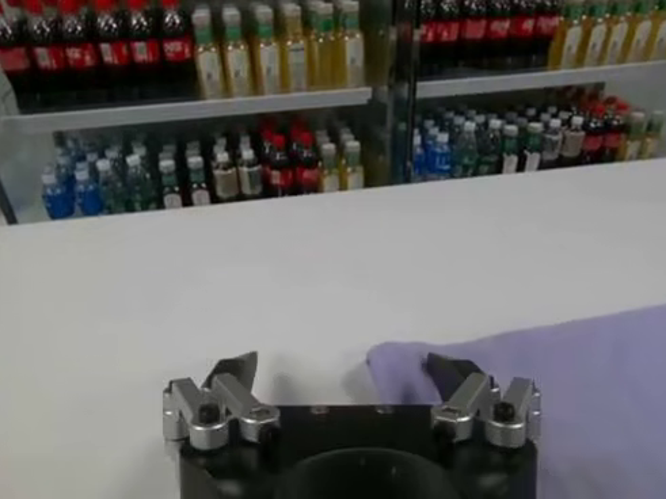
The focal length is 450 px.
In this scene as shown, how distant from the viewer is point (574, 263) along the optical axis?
32.7 cm

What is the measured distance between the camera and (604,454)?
0.652ft

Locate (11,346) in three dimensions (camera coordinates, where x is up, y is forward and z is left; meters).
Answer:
(-0.059, 0.259, 0.195)

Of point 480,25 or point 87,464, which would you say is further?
point 480,25

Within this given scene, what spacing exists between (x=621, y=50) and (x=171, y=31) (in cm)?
122.8

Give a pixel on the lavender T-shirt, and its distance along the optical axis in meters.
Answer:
(613,385), 0.231 meters

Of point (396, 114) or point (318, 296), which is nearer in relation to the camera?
point (318, 296)

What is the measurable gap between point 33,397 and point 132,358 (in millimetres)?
52

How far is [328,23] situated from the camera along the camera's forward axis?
43.41 inches

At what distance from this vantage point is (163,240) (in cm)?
36.2

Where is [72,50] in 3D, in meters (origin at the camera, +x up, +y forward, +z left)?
(0.443, 0.974, 0.582)

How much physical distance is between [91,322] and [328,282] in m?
0.157

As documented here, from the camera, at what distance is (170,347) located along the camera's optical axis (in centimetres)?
25.9

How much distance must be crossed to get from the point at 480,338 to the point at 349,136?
43.21 inches

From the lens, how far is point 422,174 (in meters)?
1.322

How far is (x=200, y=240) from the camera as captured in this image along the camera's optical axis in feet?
1.188

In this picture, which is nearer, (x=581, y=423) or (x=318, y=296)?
(x=581, y=423)

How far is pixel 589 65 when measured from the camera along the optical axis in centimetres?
129.9
